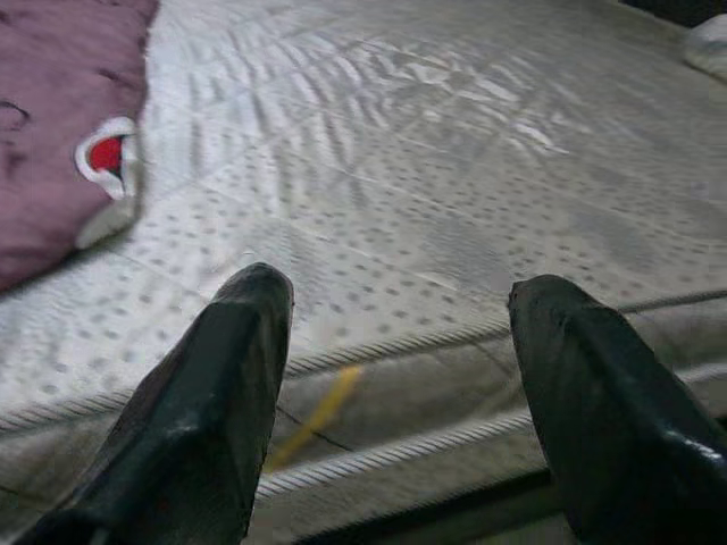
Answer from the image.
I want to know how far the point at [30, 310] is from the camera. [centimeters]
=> Roughly 27.4 cm from the viewpoint.
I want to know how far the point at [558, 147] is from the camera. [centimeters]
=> Roughly 54.8 cm from the viewpoint.
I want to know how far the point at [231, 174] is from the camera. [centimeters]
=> Roughly 41.3 cm from the viewpoint.
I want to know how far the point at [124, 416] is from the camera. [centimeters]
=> Roughly 6.2 cm from the viewpoint.
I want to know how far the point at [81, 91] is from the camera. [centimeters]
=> Roughly 41.6 cm from the viewpoint.
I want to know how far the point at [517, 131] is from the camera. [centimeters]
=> Roughly 56.8 cm from the viewpoint.
